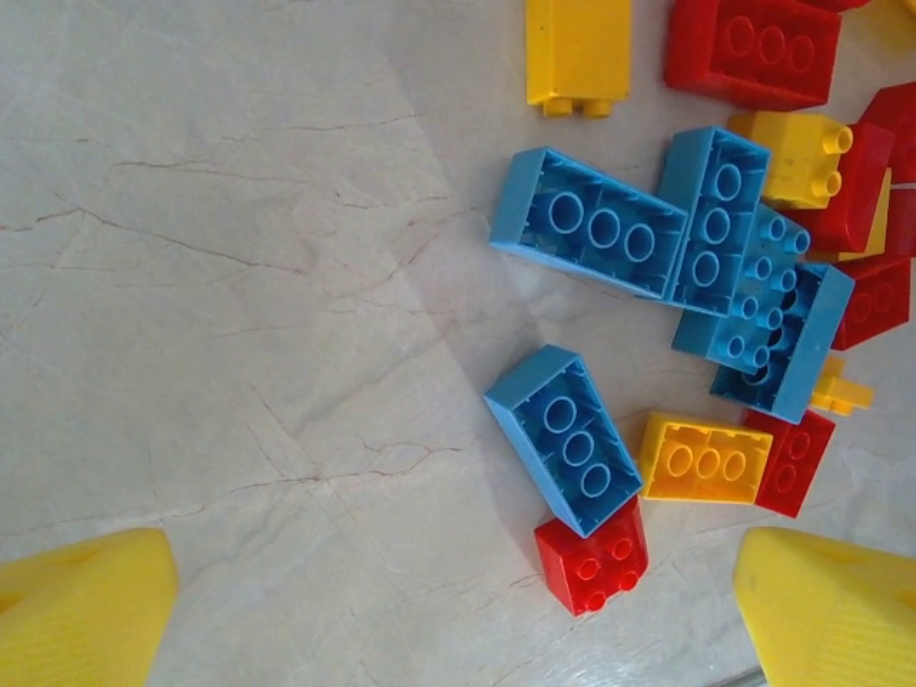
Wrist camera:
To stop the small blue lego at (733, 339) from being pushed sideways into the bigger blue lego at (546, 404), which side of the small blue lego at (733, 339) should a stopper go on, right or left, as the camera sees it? left
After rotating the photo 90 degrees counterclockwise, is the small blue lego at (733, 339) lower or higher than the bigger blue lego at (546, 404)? higher
